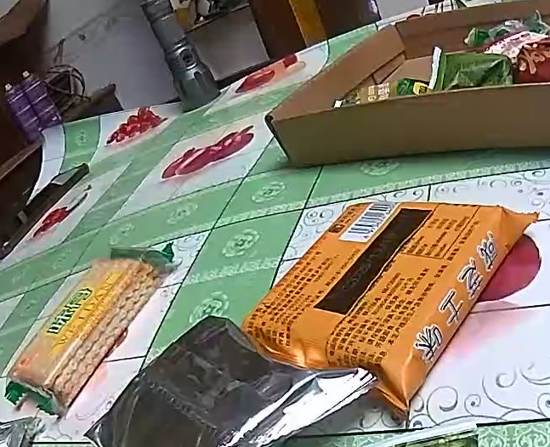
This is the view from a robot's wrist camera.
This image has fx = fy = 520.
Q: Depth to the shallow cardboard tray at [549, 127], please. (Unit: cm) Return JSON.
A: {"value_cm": 22.5}
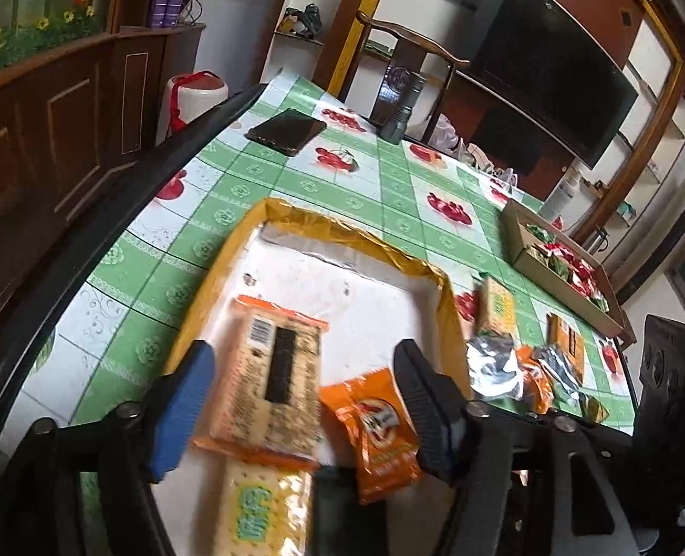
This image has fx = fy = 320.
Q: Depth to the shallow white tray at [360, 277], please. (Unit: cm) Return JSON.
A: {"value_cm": 30.2}
